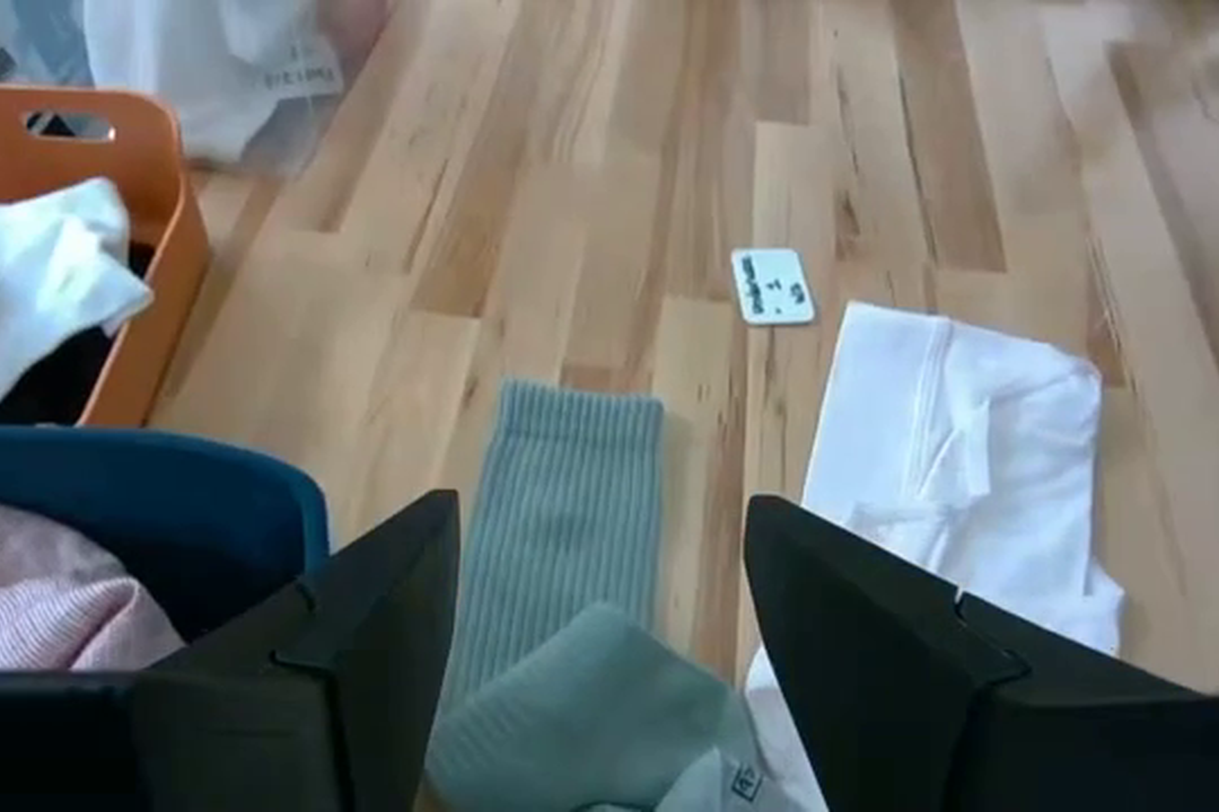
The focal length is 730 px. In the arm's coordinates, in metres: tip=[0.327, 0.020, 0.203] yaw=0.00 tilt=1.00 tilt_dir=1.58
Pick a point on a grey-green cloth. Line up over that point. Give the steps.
Grey-green cloth: pixel (567, 519)
Where the gripper would land: (574, 774)
Offset right in the image: about 0.000 m
Offset up in the image: about 0.100 m
Image right, in the arm's axes = (cos(yaw), sin(yaw)) = (cos(0.00), sin(0.00)) = (1.000, 0.000)
Image up, in the arm's axes = (-sin(yaw), cos(yaw)) = (0.000, 1.000)
Move = offset right * image right + offset up * image up = 0.000 * (1.000, 0.000) + 0.100 * (0.000, 1.000) = (0.000, 0.100) m
Goal = tip + move = (0.327, 0.020) + (0.000, 0.100) = (0.327, 0.120) m
Distance to move = sqrt(0.000^2 + 0.100^2) = 0.100 m
Lined up already (within 0.02 m)? 0.100 >= 0.02, so no
